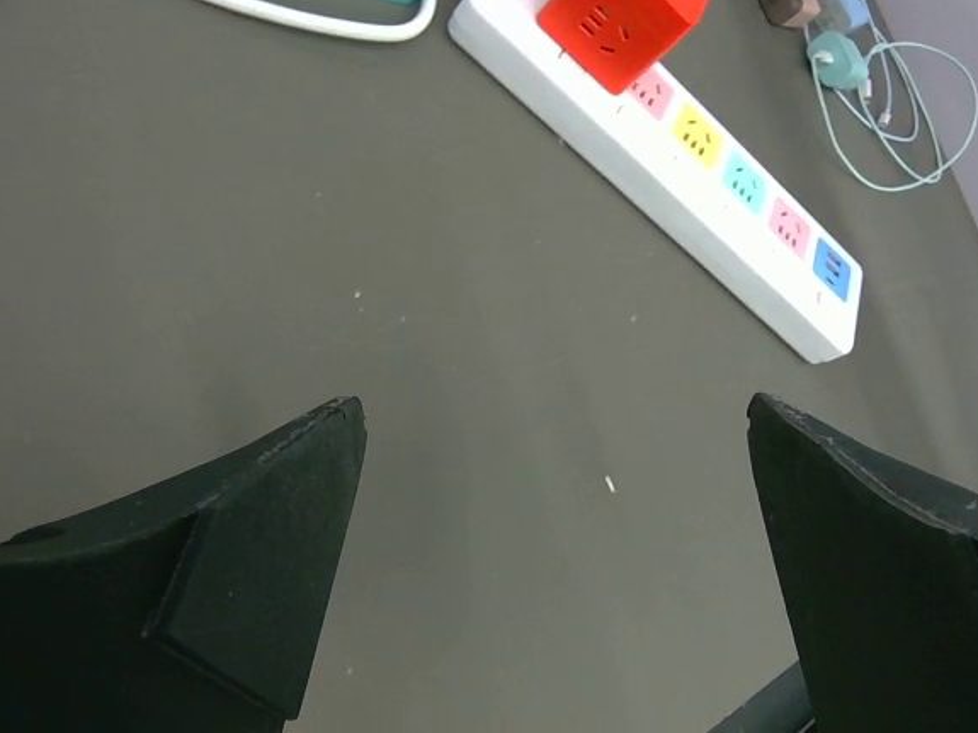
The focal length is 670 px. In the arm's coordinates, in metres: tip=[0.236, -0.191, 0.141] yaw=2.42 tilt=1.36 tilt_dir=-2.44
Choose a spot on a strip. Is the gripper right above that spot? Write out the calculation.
Strip: at (711, 172)
Where the gripper would land: (366, 500)
Offset right in the image ≈ 0.166 m
Offset up in the image ≈ 0.198 m
Image right, in the arm's axes = (cos(yaw), sin(yaw)) = (cos(2.42), sin(2.42)) = (-0.751, 0.661)
Image up, in the arm's axes = (-sin(yaw), cos(yaw)) = (-0.661, -0.751)
Move = offset right × image right + offset up × image up = 0.166 × (-0.751, 0.661) + 0.198 × (-0.661, -0.751) = (-0.256, -0.039) m
New position = tip + move = (0.236, -0.191) + (-0.256, -0.039) = (-0.020, -0.230) m
Distance to move = √((-0.256)² + (-0.039)²) = 0.259 m
Lined up (within 0.02 m)? 0.259 ≥ 0.02, so no
